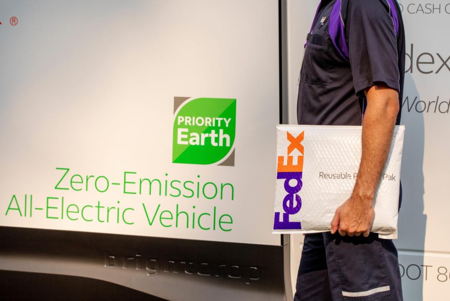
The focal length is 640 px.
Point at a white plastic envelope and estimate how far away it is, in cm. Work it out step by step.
Position in the image: (329, 178)
Edges: (276, 174), (399, 183)
Size in the image = sqrt((399 - 276)**2 + (183 - 174)**2) = 123 px
Real size ~ 35.1 cm
Distance from the camera = focal length * real size / size in the image = 640 * 35.1 / 123 = 182.6 cm
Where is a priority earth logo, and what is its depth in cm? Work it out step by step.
Position in the image: (204, 131)
Edges: (202, 97), (205, 163)
Size in the image = sqrt((205 - 202)**2 + (163 - 97)**2) = 66 px
Real size ~ 23.1 cm
Distance from the camera = focal length * real size / size in the image = 640 * 23.1 / 66 = 224.0 cm
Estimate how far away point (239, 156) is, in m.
2.240
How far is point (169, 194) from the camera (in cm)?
229.0
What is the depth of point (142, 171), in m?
2.300
